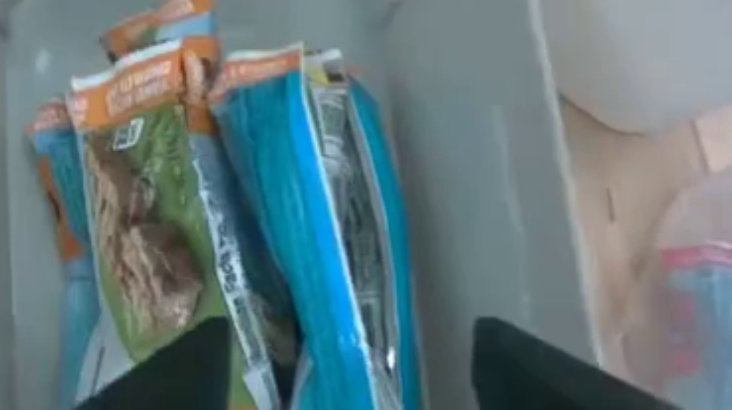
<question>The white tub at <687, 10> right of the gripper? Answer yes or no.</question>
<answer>yes</answer>
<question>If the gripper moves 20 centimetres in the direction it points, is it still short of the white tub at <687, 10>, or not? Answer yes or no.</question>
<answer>no</answer>
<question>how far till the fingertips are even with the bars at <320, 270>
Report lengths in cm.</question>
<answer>~4.9 centimetres</answer>
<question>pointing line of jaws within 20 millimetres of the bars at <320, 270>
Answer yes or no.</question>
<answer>yes</answer>
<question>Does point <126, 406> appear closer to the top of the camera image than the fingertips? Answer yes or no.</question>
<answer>no</answer>
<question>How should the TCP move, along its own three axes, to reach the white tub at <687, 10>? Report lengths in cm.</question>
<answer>9.9 centimetres to the right / 5.1 centimetres up / 9.2 centimetres forward</answer>
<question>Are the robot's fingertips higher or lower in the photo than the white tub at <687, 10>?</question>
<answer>lower</answer>
